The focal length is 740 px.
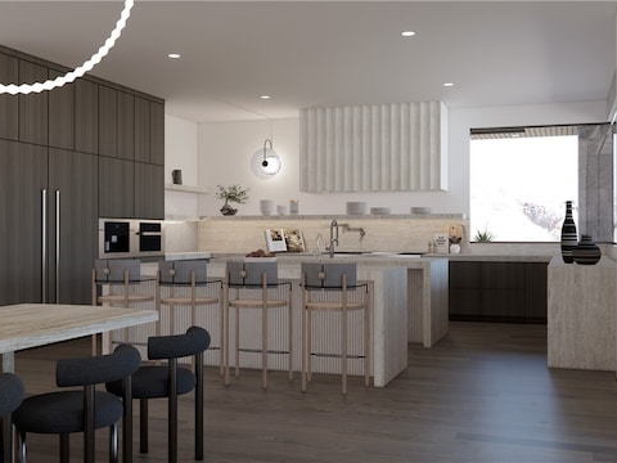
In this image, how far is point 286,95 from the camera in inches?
343

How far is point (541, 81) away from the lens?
7969 mm

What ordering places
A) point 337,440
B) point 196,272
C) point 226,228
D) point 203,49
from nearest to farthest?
point 337,440 → point 196,272 → point 203,49 → point 226,228

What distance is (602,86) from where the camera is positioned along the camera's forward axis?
828 cm

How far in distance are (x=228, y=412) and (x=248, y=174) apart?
6.22 metres

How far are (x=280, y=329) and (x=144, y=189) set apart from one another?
352 cm

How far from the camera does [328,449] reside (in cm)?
380

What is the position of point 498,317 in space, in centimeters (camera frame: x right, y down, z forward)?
(229, 103, 902)

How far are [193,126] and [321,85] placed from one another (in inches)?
120

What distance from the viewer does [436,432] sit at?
13.4 ft

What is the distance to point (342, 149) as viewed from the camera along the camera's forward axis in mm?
9531

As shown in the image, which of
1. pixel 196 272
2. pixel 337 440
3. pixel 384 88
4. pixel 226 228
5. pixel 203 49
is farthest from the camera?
pixel 226 228

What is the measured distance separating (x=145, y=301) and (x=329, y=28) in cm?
265

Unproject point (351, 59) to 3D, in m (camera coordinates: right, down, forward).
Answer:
(0.41, -1.62, 7.02)

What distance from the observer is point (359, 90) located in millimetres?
8440

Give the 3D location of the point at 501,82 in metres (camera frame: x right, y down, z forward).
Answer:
(2.08, -1.60, 8.05)

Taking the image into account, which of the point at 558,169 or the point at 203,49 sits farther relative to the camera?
the point at 558,169

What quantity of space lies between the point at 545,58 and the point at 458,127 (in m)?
2.71

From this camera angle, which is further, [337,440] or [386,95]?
[386,95]

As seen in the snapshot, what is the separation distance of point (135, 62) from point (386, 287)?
3.48m

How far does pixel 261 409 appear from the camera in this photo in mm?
4621

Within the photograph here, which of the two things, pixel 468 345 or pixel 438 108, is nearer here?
pixel 468 345

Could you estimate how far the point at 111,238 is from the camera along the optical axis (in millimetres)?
8007
